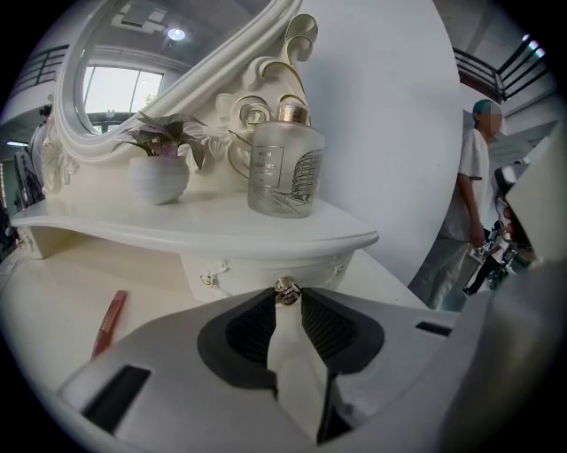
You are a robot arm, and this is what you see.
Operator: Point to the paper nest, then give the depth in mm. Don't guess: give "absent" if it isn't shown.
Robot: absent
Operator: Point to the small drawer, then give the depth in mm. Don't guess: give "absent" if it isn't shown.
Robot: (267,268), 94 millimeters
